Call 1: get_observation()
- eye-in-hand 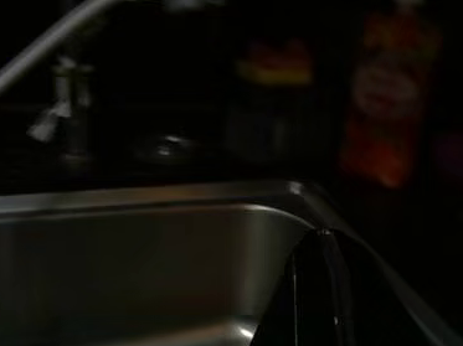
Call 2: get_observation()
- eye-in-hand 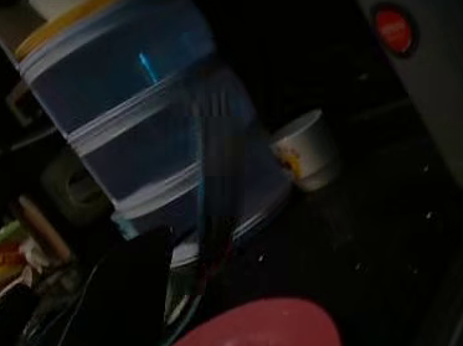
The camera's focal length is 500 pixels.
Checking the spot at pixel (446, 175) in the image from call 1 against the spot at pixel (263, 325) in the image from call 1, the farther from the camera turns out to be the spot at pixel (446, 175) in the image from call 1.
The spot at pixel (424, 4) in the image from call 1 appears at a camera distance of 21.8 inches.
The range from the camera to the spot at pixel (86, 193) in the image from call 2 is 35.2 inches.
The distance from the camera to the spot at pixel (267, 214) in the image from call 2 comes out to 24.6 inches.
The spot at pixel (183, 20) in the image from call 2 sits 24.7 inches from the camera.
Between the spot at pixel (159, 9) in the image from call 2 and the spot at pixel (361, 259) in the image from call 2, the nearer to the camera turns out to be the spot at pixel (361, 259) in the image from call 2.
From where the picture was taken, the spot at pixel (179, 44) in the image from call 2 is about 24.4 inches away.
